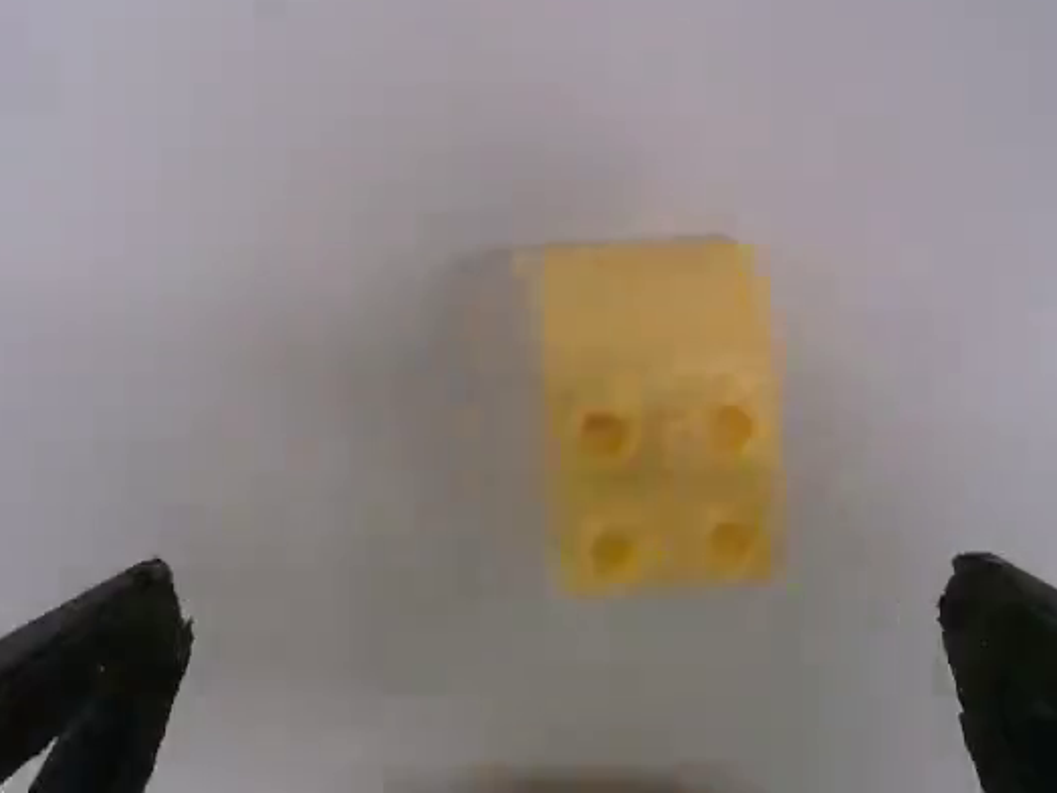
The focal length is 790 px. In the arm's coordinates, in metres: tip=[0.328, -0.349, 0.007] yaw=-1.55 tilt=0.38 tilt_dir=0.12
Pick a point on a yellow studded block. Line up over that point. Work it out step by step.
Yellow studded block: at (660, 428)
Spot straight below the gripper: (570, 553)
Offset right in the picture ~ 0.012 m
Offset up in the picture ~ 0.018 m
Picture right, in the arm's axes = (cos(yaw), sin(yaw)) = (cos(-1.55), sin(-1.55)) = (0.021, -1.000)
Picture up, in the arm's axes = (-sin(yaw), cos(yaw)) = (1.000, 0.021)
Move = offset right * picture right + offset up * picture up = 0.012 * (0.021, -1.000) + 0.018 * (1.000, 0.021) = (0.018, -0.012) m
Goal = tip + move = (0.328, -0.349) + (0.018, -0.012) = (0.346, -0.361) m
Distance to move = sqrt(0.018**2 + (-0.012)**2) = 0.022 m
Lined up before moving (within 0.02 m)? 0.022 >= 0.02, so no
